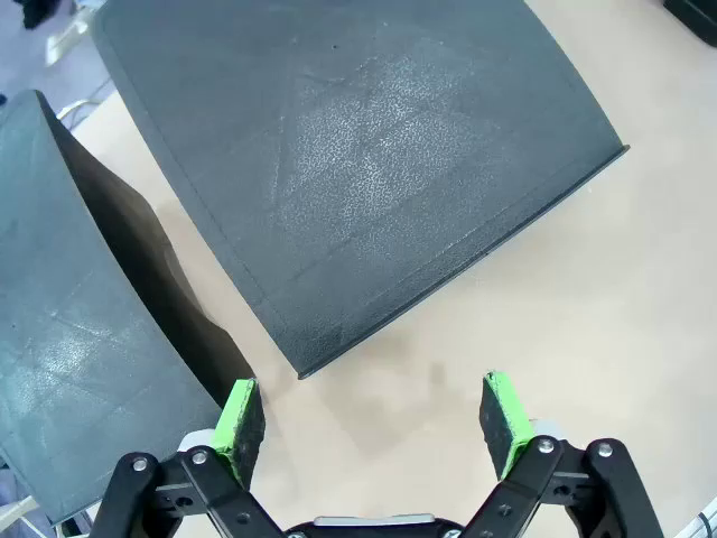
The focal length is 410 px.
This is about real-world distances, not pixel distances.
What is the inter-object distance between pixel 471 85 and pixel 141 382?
23.1cm

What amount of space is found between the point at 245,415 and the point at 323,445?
0.486ft

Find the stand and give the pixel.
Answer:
(359, 168)

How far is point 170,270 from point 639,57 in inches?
15.89

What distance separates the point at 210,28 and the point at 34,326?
0.20 m

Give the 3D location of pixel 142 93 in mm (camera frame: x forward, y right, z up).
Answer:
(180, -114, 95)

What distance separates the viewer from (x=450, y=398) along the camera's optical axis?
238 millimetres

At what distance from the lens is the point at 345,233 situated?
0.19m

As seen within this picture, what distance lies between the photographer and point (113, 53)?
0.18 metres

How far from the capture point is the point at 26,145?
0.586ft

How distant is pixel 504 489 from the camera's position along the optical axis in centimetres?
7.8

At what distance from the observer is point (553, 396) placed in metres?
0.23

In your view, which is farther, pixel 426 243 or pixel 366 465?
pixel 366 465

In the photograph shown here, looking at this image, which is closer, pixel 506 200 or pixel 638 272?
pixel 506 200

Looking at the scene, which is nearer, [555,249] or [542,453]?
[542,453]

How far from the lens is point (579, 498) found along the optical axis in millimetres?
84

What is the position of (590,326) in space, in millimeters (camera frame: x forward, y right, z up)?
(229, 150, -35)

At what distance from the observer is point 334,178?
0.19 metres
